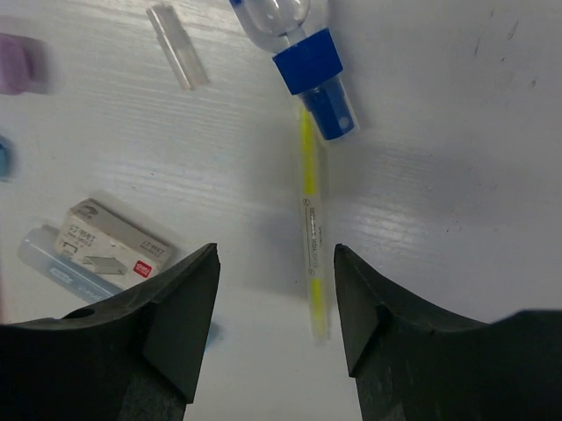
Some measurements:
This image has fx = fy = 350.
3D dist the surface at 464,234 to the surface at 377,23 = 10.8 cm.
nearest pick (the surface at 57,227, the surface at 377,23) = The surface at 377,23.
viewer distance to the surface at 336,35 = 13.9 cm.
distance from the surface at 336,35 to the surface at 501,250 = 13.3 cm.
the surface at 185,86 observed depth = 15.2 cm.
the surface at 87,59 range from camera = 15.0 cm.
